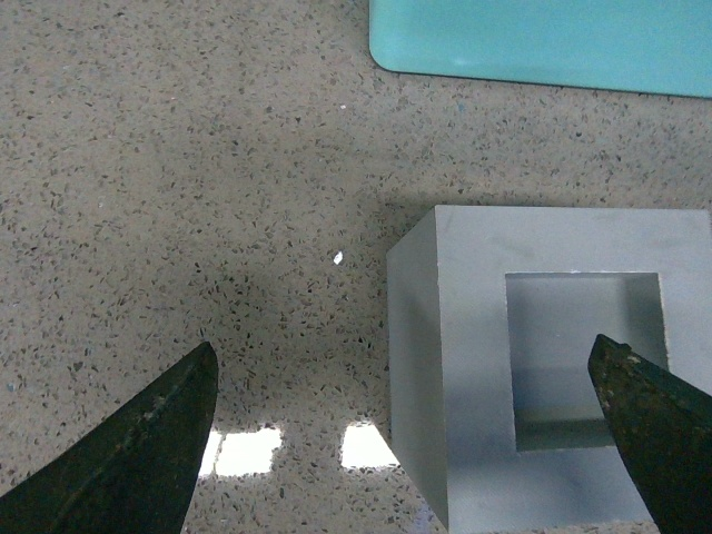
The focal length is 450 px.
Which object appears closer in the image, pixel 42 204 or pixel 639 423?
pixel 639 423

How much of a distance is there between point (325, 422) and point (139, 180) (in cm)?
13.2

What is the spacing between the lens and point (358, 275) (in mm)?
199

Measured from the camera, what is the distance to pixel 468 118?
8.54 inches

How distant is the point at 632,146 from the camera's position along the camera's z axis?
226 mm

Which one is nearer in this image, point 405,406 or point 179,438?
point 179,438

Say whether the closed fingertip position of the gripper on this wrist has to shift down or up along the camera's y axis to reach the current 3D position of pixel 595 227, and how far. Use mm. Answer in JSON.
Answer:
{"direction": "up", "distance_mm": 32}

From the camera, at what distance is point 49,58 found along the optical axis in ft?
0.65

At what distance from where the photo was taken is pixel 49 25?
0.20 m

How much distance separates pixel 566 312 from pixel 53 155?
21.4 cm

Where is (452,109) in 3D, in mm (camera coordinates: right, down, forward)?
(47, -81, 217)

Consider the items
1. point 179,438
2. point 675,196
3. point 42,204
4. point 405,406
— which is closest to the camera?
point 179,438

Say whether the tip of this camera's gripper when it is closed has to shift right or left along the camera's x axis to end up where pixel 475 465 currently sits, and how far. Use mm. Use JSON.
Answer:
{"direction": "right", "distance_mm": 21}

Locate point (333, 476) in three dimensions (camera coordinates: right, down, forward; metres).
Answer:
(-0.009, 0.085, 0.185)

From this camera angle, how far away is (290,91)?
0.21 metres

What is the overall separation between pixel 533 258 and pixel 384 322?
8.5 centimetres

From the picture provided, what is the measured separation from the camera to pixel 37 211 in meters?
0.19

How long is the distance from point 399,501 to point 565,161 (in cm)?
17.8

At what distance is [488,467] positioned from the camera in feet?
0.38

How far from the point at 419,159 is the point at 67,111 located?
6.30 inches

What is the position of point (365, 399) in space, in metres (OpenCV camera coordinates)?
(0.004, 0.054, 0.191)

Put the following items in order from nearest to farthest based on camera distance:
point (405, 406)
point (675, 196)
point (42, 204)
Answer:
point (405, 406) < point (42, 204) < point (675, 196)

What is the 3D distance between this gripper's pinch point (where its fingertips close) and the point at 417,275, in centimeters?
4.5

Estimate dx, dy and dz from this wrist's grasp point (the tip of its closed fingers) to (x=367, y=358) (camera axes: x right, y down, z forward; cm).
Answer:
(-0.5, 1.8, 9.2)

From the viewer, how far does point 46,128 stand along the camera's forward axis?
193 millimetres

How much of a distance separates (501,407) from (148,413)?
0.281ft

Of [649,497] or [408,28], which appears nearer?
[649,497]
